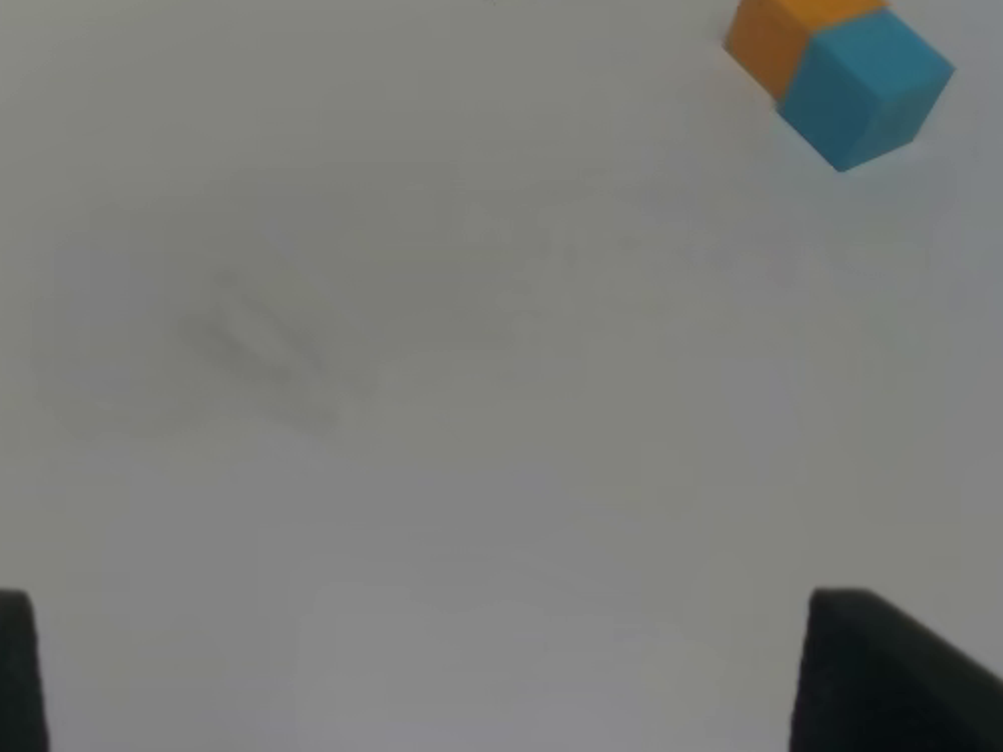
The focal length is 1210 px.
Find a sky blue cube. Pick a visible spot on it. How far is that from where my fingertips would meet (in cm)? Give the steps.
Where the fingertips would meet: pixel (430, 629), depth ≈ 12.4 cm
Sky blue cube: pixel (868, 85), depth ≈ 44.5 cm
Forward = object depth - fingertip depth = 44.5 - 12.4 = 32.1 cm
Right of the fingertips ≈ 16.8 cm
Down from the fingertips ≈ -12.0 cm
Straight-line distance = sqrt(forward^2 + right^2 + down^2) = sqrt(32.1^2 + 16.8^2 + (-12.0)^2) = 38.2 cm
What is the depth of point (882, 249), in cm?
45.2
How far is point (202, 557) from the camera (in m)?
0.367
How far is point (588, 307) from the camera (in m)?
0.429
